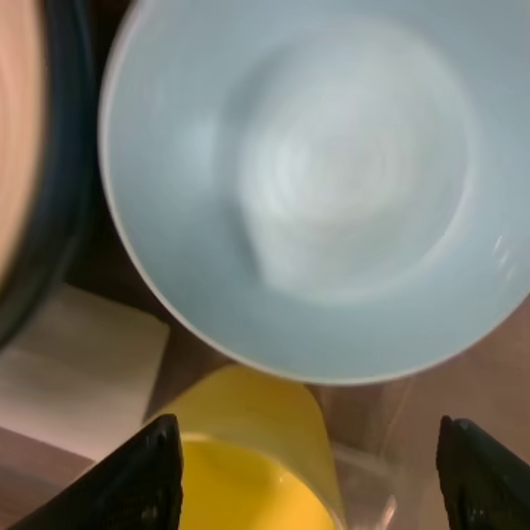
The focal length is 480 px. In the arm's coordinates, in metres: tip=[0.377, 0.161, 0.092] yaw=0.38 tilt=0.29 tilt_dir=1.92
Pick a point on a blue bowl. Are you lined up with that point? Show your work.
Blue bowl: pixel (334, 301)
Spot straight below the gripper: (321, 379)
Gap right in the picture ≈ 0.005 m
Gap up in the picture ≈ 0.012 m
Picture right, in the arm's axes = (cos(yaw), sin(yaw)) = (cos(0.38), sin(0.38)) = (0.929, 0.371)
Picture up, in the arm's axes = (-sin(yaw), cos(yaw)) = (-0.371, 0.929)
Move = gap right * picture right + gap up * picture up = 0.005 * (0.929, 0.371) + 0.012 * (-0.371, 0.929) = (0.000, 0.013) m
Target = tip + move = (0.377, 0.161) + (0.000, 0.013) = (0.377, 0.174) m
Distance to move = sqrt(0.000^2 + 0.013^2) = 0.013 m
Lined up (within 0.02 m)? 0.013 < 0.02, so yes
